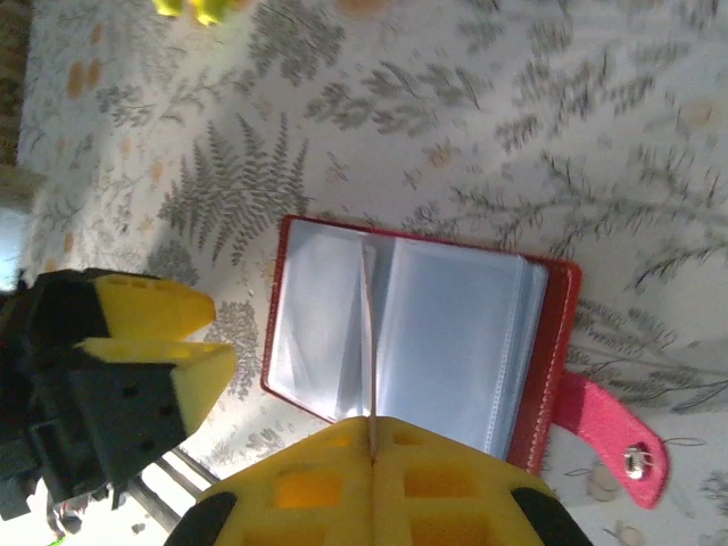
What's the z-distance of point (567, 380) from the camera? Tell me briefly.
=> About 16.6 cm.
What's the z-distance of point (428, 346) from the camera? Tell me briefly.
=> About 19.3 cm.
What's the z-distance of the strap located at (609, 437) from the camera? Tell me briefly.
=> About 15.4 cm.
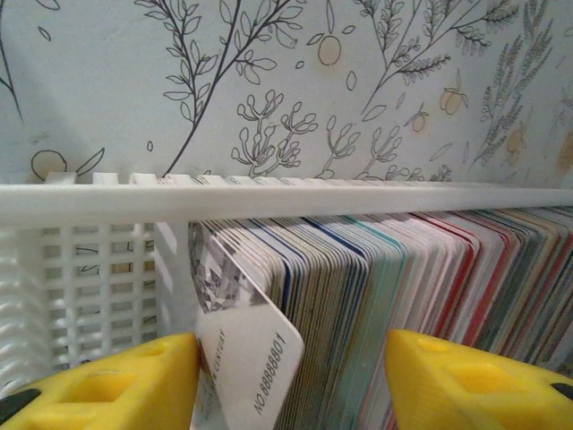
What's the z-distance of the credit cards located at (376, 278) from the camera? Tell me briefly.
=> About 8.1 cm.
What's the z-distance of point (202, 416) from the camera? Tell me briefly.
=> About 9.9 cm.
What's the z-distance of point (385, 137) from the camera? Tell me briefly.
=> About 14.1 cm.
